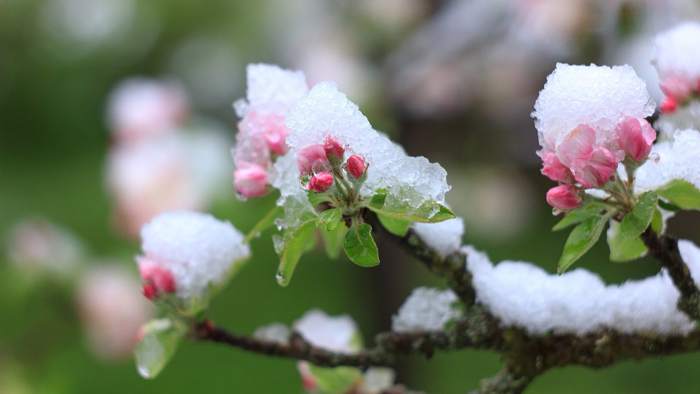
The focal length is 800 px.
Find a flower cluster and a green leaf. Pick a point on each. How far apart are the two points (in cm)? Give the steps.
Flower cluster: at (590, 128), depth ≈ 25.8 cm
Green leaf: at (409, 209), depth ≈ 26.0 cm
Gap across the image ≈ 6.4 cm
Depth gap = 26.0 − 25.8 = 0.2 cm
Distance = √(gap across the image² + depth gap²) = √(6.4² + 0.2²) = 6.4 cm
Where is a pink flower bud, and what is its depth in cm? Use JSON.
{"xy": [594, 167], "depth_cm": 25.3}
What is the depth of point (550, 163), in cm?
26.2
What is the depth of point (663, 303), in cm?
32.2
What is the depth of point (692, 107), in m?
0.33
